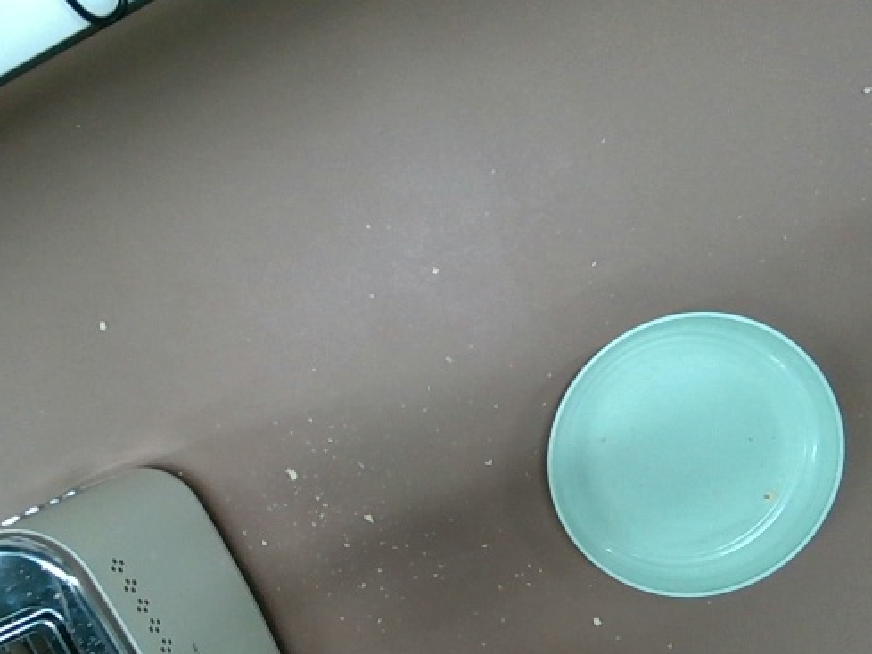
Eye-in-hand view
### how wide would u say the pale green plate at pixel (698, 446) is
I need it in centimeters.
roughly 19.8 centimeters

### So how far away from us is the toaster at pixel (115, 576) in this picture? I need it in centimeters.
37.0 centimeters or so.

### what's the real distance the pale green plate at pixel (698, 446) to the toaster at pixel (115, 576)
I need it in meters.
About 0.386 meters apart.

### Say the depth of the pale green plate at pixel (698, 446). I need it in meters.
0.484 meters or so.

